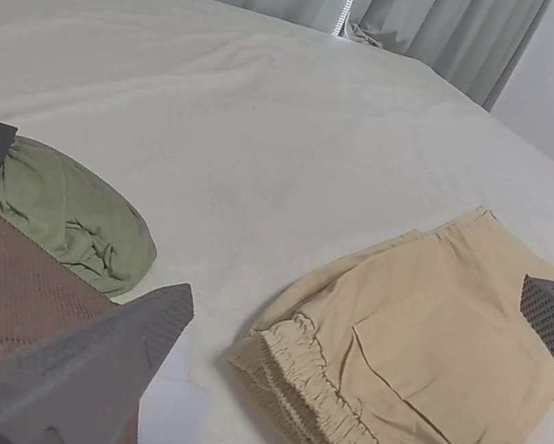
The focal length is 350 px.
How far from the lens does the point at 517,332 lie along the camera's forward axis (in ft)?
1.082

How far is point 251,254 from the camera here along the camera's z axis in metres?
0.334

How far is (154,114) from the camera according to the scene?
1.401 feet

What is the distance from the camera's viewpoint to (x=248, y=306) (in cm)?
29.6

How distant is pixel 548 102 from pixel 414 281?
213.9cm

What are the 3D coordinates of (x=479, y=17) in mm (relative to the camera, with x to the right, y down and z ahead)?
(1014, -993, 1378)

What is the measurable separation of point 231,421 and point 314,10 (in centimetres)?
131.3

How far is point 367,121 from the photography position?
2.155 ft

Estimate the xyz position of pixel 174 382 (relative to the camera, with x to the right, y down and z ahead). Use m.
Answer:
(-0.063, 0.098, 0.216)

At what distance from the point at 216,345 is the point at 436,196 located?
41.1 centimetres

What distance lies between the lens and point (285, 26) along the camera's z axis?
106.7 centimetres

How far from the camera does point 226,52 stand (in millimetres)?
675

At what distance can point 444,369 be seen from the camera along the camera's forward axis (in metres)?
0.271

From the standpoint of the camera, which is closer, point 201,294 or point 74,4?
point 201,294

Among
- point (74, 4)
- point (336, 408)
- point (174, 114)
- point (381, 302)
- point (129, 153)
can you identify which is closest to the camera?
point (336, 408)

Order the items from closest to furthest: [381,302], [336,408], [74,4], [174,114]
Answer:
1. [336,408]
2. [381,302]
3. [174,114]
4. [74,4]

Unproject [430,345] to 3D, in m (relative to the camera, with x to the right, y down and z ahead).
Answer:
(0.125, 0.112, 0.290)

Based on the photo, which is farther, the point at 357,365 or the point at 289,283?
the point at 289,283

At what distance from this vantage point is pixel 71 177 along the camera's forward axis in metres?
0.269

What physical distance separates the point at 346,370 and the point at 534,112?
226.9 centimetres

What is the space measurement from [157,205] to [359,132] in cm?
40.1

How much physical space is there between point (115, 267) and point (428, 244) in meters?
0.303

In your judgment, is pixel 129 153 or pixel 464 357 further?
pixel 129 153
